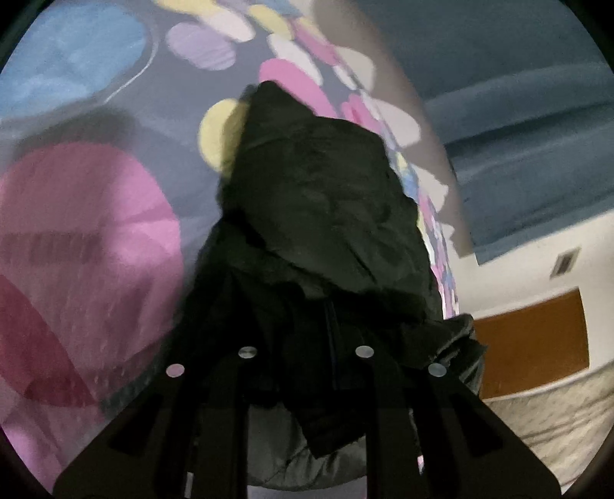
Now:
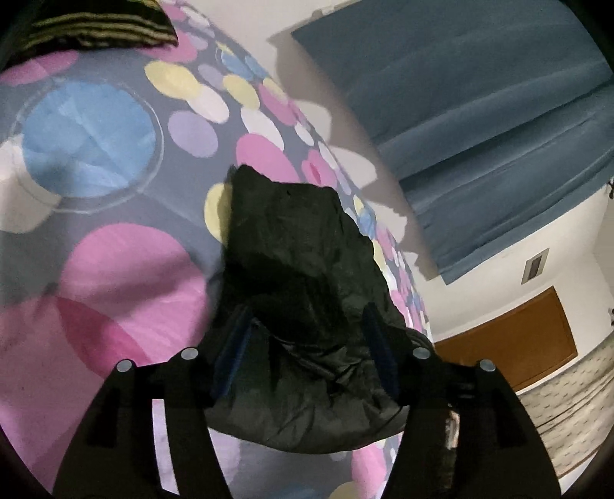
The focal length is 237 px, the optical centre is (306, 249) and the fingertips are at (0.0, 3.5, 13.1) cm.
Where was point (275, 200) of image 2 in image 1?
[313, 126]
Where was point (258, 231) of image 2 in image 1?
[282, 158]
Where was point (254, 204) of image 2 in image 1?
[281, 124]
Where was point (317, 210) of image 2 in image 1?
[366, 154]
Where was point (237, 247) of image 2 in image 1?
[246, 178]
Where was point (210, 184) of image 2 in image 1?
[216, 99]
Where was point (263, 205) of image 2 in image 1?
[295, 128]
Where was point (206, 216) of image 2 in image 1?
[202, 137]
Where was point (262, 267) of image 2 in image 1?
[280, 212]
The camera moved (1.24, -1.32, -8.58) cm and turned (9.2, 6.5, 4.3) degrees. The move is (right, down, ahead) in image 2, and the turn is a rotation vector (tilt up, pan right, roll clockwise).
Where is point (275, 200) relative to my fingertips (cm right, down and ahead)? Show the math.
In image 1: (313, 126)
Lens distortion: too large to triangulate
Estimated depth ≈ 30.8 cm
Right of the camera ≈ -4.1 cm
Down from the camera ≈ -6.6 cm
From the fingertips = (right, down, depth) - fingertips = (-4.1, -6.6, 30.8) - (0.0, 3.5, 13.1) = (-4.1, -10.1, 17.7) cm
Between the fingers? no
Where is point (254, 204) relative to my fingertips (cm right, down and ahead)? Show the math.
In image 1: (281, 124)
Lens distortion: too large to triangulate
Estimated depth ≈ 25.1 cm
Right of the camera ≈ -5.7 cm
Down from the camera ≈ -5.0 cm
From the fingertips = (right, down, depth) - fingertips = (-5.7, -5.0, 25.1) - (0.0, 3.5, 13.1) = (-5.7, -8.5, 12.0) cm
Between the fingers? no
